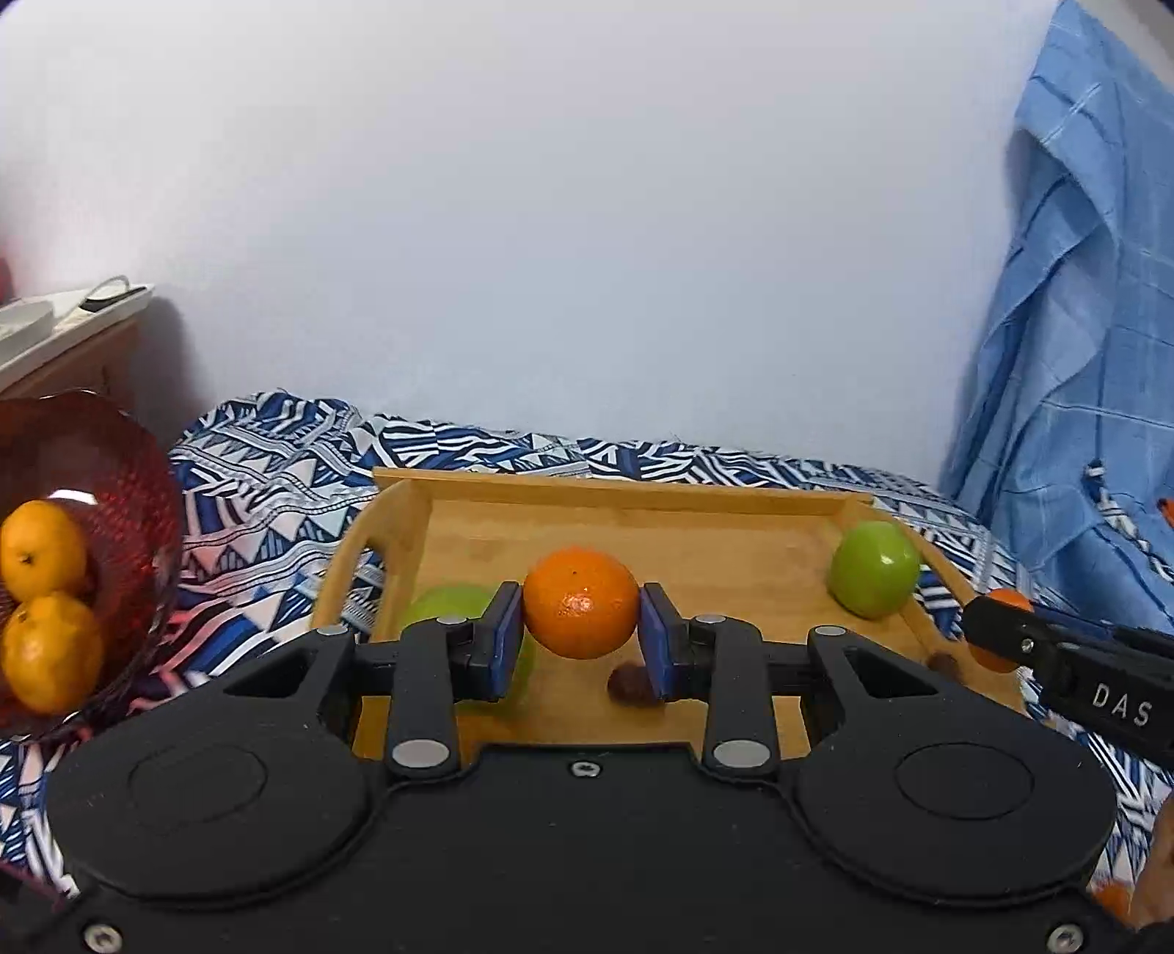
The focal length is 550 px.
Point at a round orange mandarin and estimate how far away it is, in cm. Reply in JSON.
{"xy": [580, 604], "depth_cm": 13.7}
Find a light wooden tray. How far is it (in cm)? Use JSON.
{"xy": [624, 489], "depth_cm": 36.6}
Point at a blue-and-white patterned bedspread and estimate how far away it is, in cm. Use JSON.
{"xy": [279, 470], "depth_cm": 37.6}
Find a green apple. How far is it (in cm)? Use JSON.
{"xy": [873, 569], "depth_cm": 27.6}
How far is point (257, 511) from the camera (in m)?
0.327
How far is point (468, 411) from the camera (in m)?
0.533
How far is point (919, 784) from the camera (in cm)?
4.7
